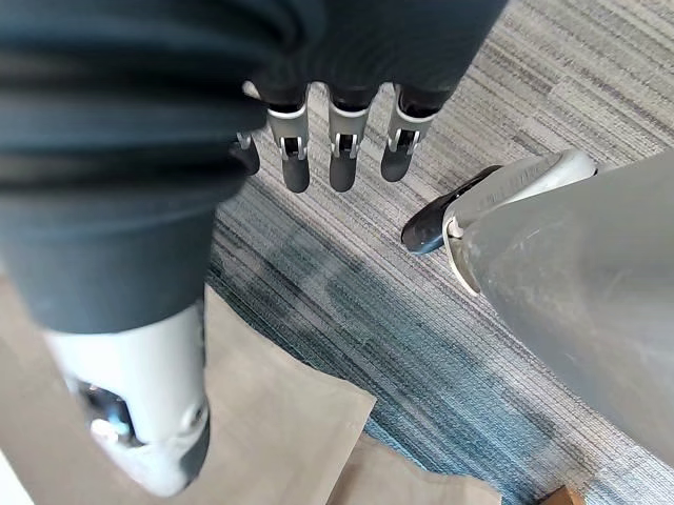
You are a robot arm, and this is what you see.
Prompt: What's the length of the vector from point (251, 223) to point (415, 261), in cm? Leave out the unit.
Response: 30.3

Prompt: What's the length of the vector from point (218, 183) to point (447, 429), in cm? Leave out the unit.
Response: 61.0

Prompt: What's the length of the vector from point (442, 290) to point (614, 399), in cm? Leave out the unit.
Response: 41.0

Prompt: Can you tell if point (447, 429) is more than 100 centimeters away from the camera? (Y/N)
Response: N

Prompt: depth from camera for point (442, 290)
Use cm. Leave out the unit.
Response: 52.4

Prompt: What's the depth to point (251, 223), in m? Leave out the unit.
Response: 0.591

